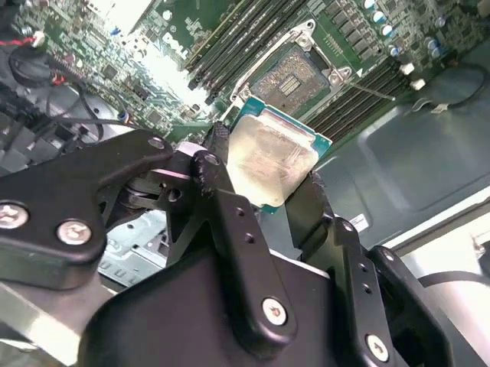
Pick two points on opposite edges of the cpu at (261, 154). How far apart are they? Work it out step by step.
Actual size ~ 4.2 cm
Endpoints: (229, 135), (303, 179)
Size in pixels = sqrt((303 - 229)**2 + (179 - 135)**2) = 86 px
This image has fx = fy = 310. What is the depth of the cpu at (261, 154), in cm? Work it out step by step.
Depth = focal length * actual size / size in pixels = 310 * 4.2 / 86 = 15.1 cm
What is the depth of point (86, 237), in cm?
6.0
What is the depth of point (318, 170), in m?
0.340
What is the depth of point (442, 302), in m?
0.327
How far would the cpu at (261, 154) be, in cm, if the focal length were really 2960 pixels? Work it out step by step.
Depth = focal length * actual size / size in pixels = 2960 * 4.2 / 86 = 144.6 cm
